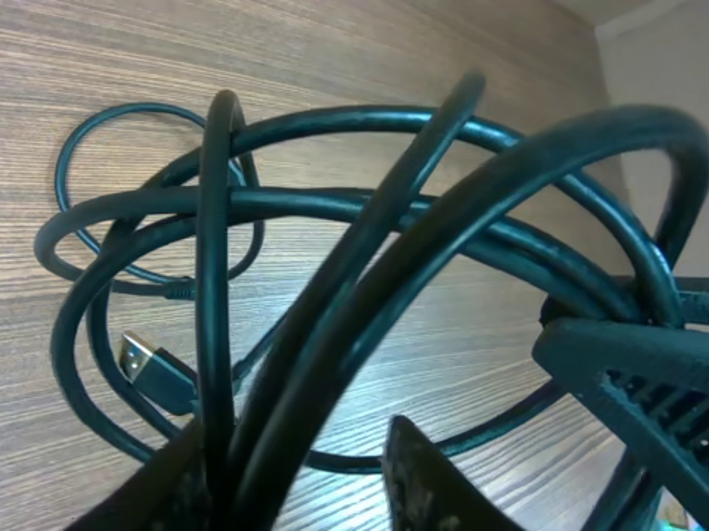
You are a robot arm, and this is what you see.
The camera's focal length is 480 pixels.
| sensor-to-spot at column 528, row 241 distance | 4.0 inches. |
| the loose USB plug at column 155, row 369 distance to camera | 5.8 inches. |
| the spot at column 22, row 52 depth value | 10.0 inches. |
